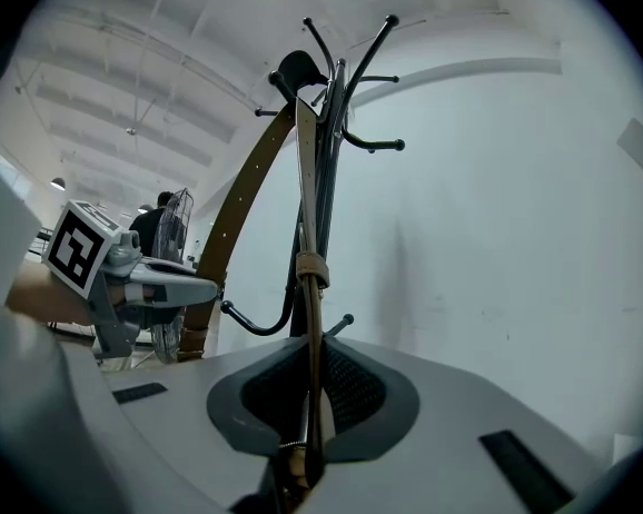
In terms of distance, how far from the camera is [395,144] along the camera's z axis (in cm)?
25.1

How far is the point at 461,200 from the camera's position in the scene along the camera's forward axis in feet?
1.35

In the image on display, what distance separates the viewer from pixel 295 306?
0.18 meters

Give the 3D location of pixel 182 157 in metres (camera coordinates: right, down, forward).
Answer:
(-2.965, -2.136, 2.636)

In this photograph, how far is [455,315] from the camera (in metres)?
0.37

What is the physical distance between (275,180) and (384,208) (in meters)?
0.84

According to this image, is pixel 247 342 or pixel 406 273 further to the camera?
pixel 247 342

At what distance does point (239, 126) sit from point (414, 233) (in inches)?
132.25

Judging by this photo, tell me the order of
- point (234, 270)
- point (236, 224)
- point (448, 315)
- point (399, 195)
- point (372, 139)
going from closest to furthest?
point (236, 224) → point (448, 315) → point (399, 195) → point (372, 139) → point (234, 270)

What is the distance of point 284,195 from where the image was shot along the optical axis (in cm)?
97.8

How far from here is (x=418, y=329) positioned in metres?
0.42

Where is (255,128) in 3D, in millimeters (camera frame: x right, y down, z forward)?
(-806, -1585, 1674)

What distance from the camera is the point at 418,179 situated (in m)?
0.50

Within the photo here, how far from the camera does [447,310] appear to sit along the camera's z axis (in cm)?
38.7

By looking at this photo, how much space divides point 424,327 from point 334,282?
33.7 centimetres

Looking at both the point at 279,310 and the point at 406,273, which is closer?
the point at 406,273

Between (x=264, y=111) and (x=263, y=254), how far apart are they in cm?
77.7

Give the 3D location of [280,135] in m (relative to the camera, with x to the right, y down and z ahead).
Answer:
(-0.051, -0.155, 0.181)

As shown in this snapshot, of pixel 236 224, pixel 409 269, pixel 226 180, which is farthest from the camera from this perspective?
pixel 226 180

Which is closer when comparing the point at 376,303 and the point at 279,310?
the point at 376,303

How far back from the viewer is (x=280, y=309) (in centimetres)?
77.8

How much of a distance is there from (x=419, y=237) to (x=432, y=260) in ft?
0.26

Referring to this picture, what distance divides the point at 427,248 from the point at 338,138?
0.40 m
